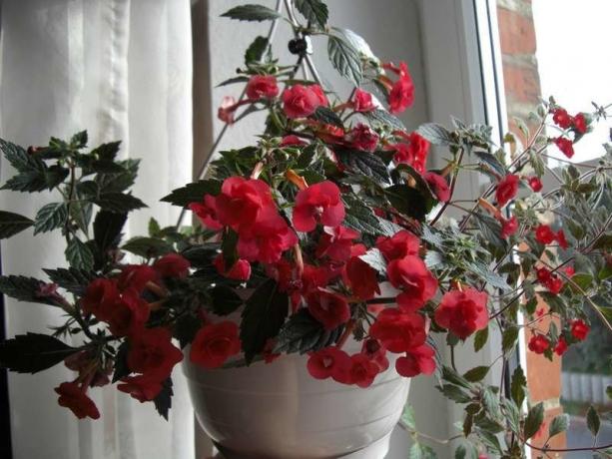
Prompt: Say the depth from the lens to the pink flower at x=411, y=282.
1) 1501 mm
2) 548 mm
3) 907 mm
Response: 2

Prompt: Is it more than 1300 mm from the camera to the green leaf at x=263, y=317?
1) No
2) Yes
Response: 1

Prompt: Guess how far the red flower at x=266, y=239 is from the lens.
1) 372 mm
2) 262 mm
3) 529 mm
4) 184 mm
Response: 3

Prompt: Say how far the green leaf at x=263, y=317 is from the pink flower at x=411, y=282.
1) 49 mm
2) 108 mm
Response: 2

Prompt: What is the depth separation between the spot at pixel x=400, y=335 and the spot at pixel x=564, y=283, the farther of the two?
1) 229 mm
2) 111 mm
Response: 1

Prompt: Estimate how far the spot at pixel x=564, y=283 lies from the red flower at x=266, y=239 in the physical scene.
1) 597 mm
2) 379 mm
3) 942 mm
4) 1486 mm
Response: 2

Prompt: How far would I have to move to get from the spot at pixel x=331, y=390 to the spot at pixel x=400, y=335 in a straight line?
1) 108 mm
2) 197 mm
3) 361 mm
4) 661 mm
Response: 1

